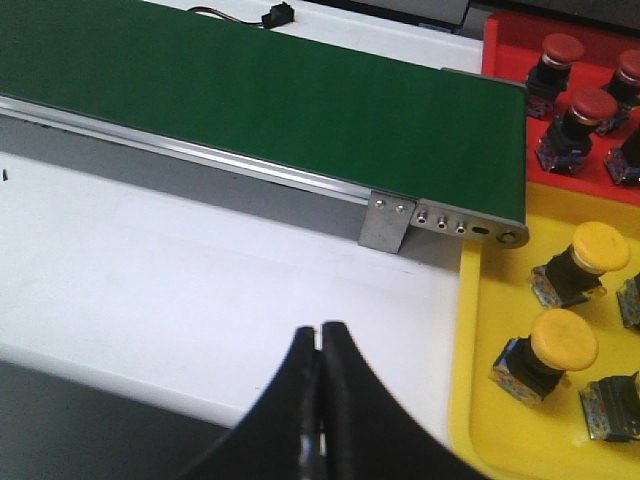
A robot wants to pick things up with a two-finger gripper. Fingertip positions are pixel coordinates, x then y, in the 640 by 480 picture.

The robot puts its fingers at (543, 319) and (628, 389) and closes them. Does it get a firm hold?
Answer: No

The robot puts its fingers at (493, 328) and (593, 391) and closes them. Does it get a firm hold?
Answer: Yes

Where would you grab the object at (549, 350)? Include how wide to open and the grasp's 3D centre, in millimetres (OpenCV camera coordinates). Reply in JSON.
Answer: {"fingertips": [[508, 318], [581, 396]], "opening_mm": 60, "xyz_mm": [143, 80, 312]}

